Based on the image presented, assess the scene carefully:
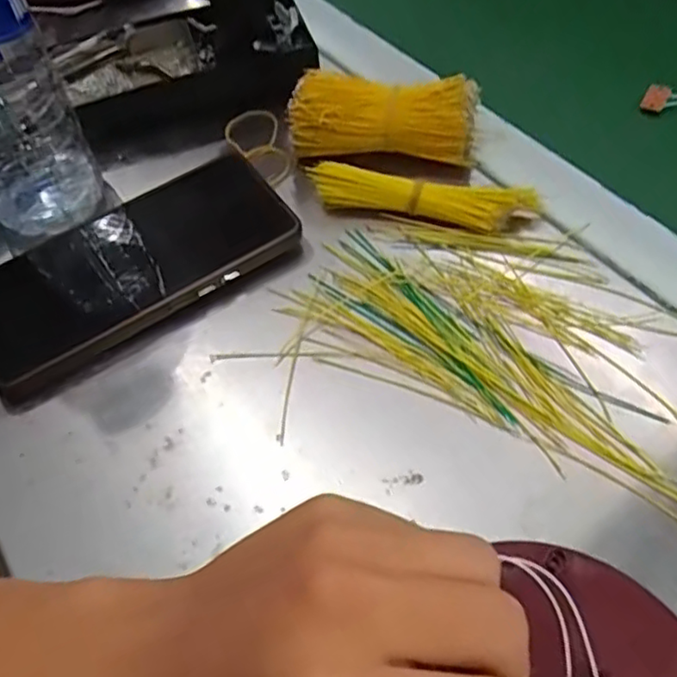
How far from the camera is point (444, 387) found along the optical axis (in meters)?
0.29

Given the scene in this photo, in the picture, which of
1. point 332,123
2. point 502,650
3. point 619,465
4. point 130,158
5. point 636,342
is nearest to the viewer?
point 502,650

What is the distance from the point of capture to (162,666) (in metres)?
0.17

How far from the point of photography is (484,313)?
308 millimetres

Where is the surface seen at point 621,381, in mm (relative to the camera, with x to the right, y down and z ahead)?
(122, 19, 283)

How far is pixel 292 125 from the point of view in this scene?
0.36m

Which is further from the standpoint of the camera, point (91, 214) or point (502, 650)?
point (91, 214)

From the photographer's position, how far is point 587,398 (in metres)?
0.28

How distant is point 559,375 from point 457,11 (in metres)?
0.67

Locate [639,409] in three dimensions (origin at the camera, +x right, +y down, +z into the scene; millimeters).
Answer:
(126, 30, 275)

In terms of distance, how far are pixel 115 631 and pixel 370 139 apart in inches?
10.61

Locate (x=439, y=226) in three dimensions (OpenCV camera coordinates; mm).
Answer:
(52, -58, 339)

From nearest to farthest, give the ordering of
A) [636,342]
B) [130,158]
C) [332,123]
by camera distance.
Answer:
[636,342], [332,123], [130,158]

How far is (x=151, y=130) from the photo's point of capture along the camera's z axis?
1.345 ft

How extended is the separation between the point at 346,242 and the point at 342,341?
62 millimetres

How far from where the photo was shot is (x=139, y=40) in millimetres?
430

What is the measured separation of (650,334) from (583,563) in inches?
4.53

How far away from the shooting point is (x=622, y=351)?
29.1 centimetres

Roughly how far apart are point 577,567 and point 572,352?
0.321ft

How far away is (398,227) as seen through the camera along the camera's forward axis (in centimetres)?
34.0

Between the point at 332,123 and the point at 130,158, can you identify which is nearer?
the point at 332,123

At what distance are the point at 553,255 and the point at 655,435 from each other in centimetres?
10.2
